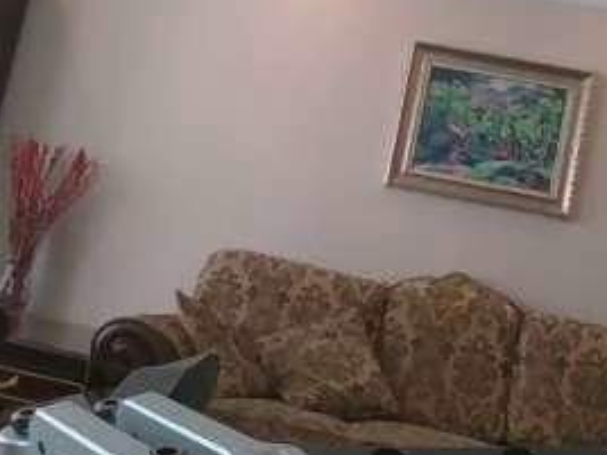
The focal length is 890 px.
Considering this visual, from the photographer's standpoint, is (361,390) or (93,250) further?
(93,250)

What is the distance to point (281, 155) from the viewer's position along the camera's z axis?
3.918m

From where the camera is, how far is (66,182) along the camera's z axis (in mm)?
3979

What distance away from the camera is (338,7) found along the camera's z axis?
154.88 inches

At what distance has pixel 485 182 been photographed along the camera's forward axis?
3.754m

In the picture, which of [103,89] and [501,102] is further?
[103,89]

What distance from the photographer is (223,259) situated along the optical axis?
3.629m

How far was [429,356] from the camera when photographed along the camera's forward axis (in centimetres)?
342.5

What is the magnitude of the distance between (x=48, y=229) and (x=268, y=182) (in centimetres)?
97.5

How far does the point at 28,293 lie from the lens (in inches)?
158.02

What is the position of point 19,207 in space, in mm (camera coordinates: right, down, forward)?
(-1192, -93, 3876)

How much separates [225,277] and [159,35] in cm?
121.8

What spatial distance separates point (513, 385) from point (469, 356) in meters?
0.196

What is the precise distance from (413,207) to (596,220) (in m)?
0.778

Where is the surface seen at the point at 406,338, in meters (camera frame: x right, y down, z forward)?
(0.403, 0.426, 3.461)

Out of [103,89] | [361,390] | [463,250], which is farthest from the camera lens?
[103,89]

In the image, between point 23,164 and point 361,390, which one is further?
point 23,164

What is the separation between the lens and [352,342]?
3369 millimetres

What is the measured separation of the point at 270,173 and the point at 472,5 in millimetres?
1158

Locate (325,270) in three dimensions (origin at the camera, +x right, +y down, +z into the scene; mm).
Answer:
(91, 167, 3573)

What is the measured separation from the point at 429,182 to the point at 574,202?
2.037 ft

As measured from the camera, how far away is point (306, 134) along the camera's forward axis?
3906 millimetres

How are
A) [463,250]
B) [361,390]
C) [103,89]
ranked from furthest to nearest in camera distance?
[103,89] → [463,250] → [361,390]
